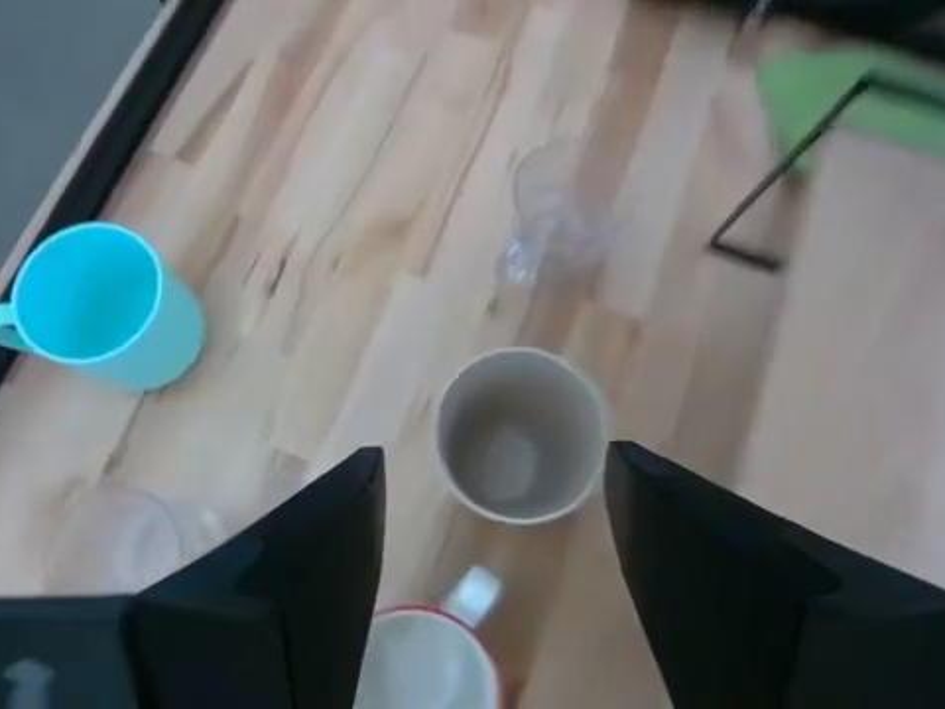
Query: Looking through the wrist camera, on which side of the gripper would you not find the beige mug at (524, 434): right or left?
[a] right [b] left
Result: b
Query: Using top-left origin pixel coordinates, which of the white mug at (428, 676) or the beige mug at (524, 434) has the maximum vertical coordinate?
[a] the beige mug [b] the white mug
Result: b
